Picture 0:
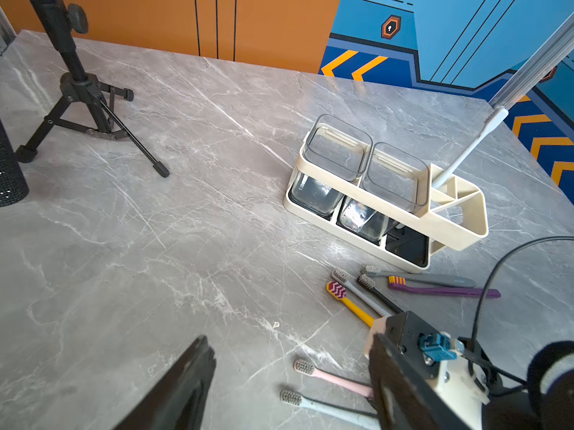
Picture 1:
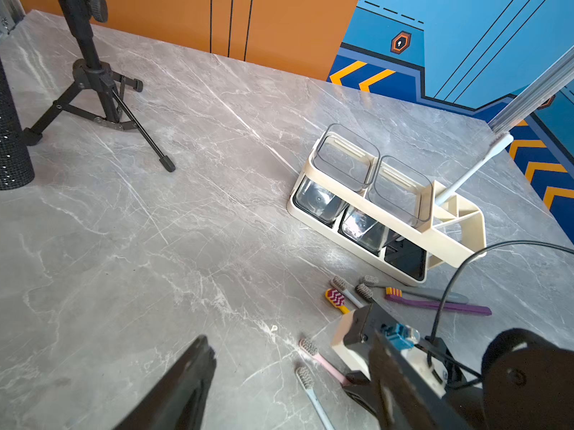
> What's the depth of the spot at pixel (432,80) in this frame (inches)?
The spot at pixel (432,80) sits about 24.5 inches away.
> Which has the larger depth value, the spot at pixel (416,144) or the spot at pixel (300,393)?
The spot at pixel (416,144).
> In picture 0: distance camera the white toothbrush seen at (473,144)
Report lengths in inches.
It's about 10.6 inches away.
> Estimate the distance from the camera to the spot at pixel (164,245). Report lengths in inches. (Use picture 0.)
Roughly 11.7 inches.
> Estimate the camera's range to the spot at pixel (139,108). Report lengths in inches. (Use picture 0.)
Estimated at 15.6 inches.
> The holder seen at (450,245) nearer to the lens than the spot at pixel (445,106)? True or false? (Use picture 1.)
true
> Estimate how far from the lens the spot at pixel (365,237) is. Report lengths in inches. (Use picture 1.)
It's about 13.8 inches away.
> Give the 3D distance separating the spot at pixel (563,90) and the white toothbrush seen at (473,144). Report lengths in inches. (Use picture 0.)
That's roughly 25.1 inches.
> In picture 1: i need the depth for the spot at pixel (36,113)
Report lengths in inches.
About 13.0 inches from the camera.
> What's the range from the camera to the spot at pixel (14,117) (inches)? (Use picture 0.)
13.4 inches from the camera.
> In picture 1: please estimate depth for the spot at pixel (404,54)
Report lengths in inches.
Approximately 22.2 inches.
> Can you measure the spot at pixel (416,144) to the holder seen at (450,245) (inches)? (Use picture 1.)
roughly 14.1 inches
